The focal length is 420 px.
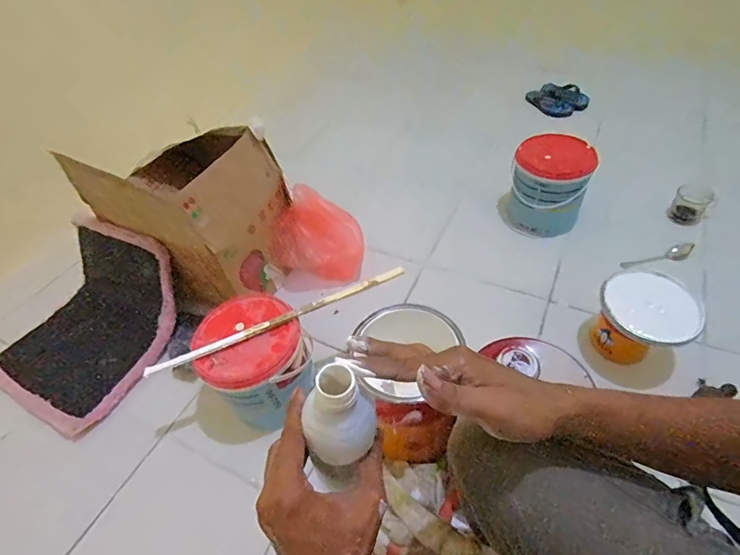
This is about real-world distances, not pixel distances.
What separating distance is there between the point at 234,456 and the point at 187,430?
11.7cm

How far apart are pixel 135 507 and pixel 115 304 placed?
1.469ft

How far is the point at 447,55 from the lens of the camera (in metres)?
1.097

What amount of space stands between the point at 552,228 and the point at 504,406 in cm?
94.7

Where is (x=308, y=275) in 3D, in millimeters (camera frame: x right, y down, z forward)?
(-152, -5, 1051)

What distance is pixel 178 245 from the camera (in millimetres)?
880

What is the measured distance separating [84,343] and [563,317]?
1.097 m

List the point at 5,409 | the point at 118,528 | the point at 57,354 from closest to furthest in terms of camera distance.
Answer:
the point at 118,528, the point at 57,354, the point at 5,409

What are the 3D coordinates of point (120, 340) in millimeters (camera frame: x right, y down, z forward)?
(-559, 142, 958)

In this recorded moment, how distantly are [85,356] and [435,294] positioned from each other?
2.710 ft

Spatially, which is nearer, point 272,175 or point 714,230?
point 272,175

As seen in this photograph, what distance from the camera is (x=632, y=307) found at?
0.778 m

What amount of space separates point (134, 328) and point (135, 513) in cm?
37.8

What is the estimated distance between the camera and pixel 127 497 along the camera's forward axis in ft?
2.712

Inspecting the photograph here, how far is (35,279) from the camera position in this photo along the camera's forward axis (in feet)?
3.961

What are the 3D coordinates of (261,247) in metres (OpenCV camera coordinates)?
(-0.247, -0.068, 0.974)

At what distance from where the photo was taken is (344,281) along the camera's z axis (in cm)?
108.1

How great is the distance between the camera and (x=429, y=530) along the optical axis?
666 mm

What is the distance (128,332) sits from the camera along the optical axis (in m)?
0.964

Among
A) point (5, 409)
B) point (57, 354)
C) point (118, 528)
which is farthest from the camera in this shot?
point (5, 409)

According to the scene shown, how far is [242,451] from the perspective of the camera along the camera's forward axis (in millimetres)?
855

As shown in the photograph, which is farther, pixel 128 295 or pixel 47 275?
pixel 47 275
